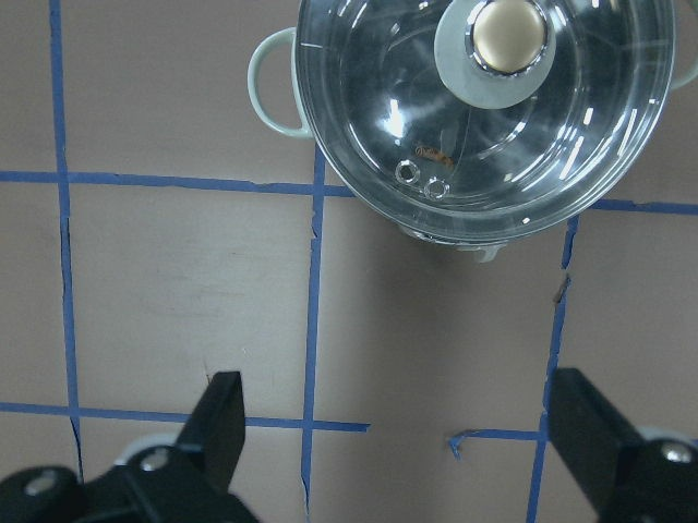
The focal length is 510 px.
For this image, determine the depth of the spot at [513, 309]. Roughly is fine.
~49 cm

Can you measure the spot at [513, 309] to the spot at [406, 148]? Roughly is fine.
~19 cm

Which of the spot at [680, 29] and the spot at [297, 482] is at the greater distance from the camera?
The spot at [297, 482]

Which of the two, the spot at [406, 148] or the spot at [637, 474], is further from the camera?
The spot at [406, 148]

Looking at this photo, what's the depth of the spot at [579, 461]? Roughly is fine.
~12 cm

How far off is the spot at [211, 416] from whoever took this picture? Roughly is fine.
~12 cm

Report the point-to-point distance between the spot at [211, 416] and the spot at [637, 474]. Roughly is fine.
~9 cm

